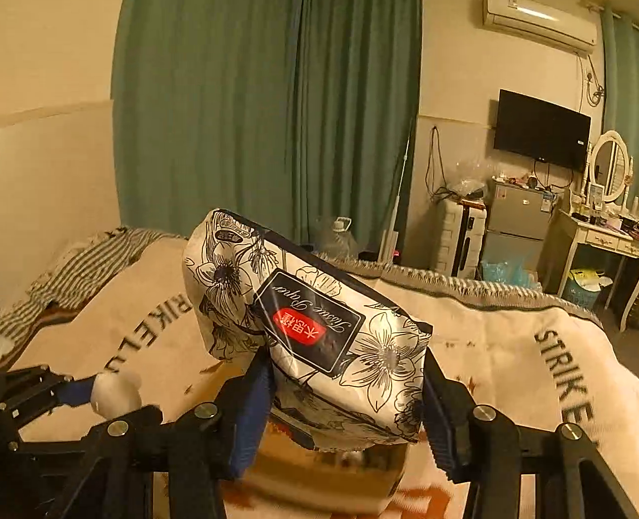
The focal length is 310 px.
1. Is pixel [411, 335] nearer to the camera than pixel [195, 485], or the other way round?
Pixel [195, 485]
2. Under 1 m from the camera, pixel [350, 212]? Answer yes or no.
No
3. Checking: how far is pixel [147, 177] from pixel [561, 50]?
2.64 m
